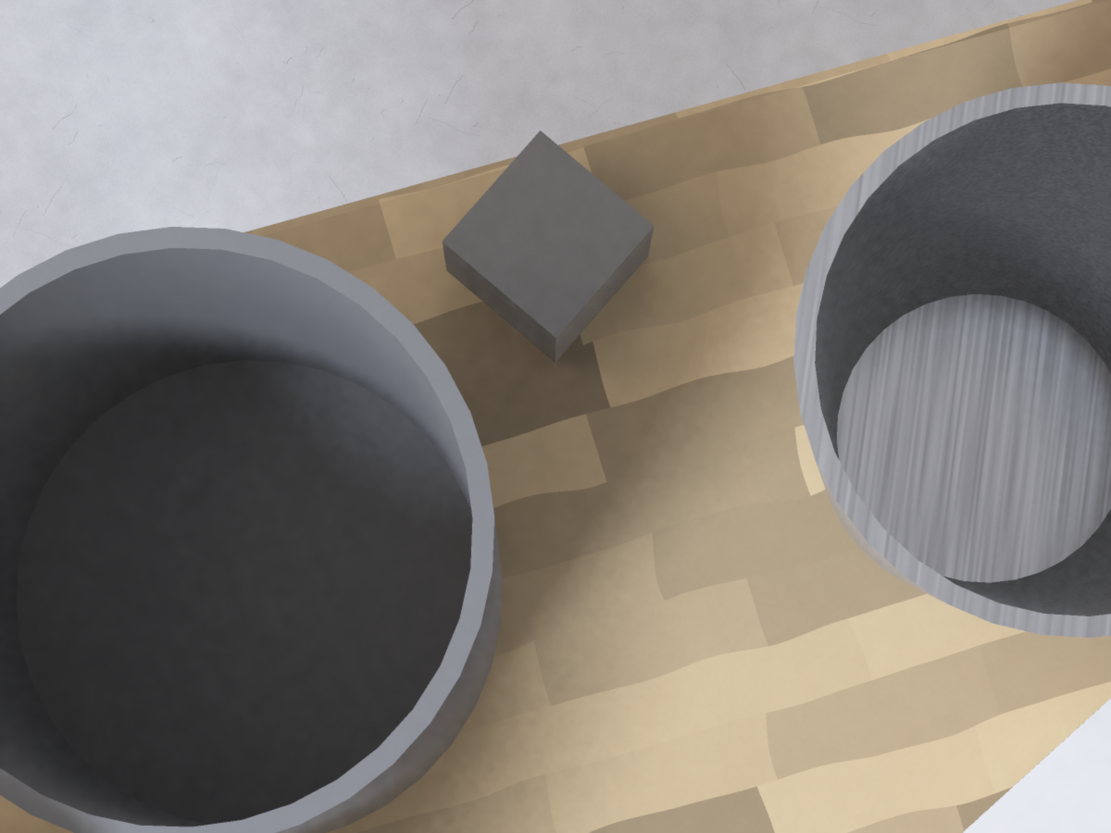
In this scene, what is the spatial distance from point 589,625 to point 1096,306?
0.101 m

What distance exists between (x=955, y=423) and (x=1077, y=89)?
3.59 inches

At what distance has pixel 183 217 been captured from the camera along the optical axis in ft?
3.929

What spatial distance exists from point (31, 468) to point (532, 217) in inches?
3.64

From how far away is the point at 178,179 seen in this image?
120.0cm

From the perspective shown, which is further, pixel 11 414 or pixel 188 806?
pixel 188 806

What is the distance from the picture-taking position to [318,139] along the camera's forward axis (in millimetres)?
1203

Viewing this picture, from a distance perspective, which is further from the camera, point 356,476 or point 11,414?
point 356,476

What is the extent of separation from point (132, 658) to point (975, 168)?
0.164m

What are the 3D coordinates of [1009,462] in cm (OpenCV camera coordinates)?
(7.8, 0.8, 48.0)

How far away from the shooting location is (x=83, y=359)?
0.439m

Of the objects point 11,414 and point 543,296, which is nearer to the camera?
point 11,414

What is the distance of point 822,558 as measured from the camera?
0.482 m

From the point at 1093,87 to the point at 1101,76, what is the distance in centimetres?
9.3

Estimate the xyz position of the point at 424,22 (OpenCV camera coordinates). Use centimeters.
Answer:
(-5.7, -17.0, 121.1)

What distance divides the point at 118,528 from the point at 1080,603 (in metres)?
0.165

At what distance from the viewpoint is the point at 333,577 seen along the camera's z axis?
18.76 inches

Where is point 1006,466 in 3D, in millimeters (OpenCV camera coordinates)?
(77, 9, 480)

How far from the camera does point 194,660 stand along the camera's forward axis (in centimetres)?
47.4

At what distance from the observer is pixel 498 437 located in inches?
19.06

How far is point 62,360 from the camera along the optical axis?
0.431m
